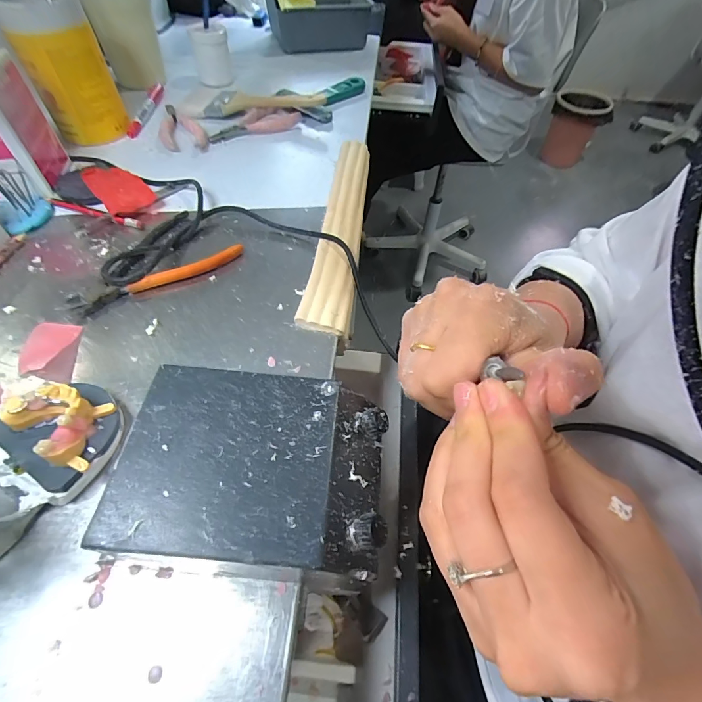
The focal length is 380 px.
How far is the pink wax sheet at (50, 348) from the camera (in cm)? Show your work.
Edge pixels: (20, 373), (81, 326)
True size across the line of sight ~ 5.9 cm
Size in pixels = sqrt((81 - 20)**2 + (373 - 326)**2) = 77 px
Depth = focal length * true size / size in pixels = 380 * 5.9 / 77 = 29.1 cm
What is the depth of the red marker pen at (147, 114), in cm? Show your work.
Edge pixels: (162, 85), (129, 138)
True size across the line of sight ~ 8.6 cm
Size in pixels = sqrt((162 - 129)**2 + (138 - 85)**2) = 62 px
Depth = focal length * true size / size in pixels = 380 * 8.6 / 62 = 52.7 cm
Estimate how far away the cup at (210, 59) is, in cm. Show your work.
Edge pixels: (211, 22), (222, 87)
True size across the line of sight ~ 10.1 cm
Size in pixels = sqrt((222 - 211)**2 + (87 - 22)**2) = 66 px
Depth = focal length * true size / size in pixels = 380 * 10.1 / 66 = 58.2 cm
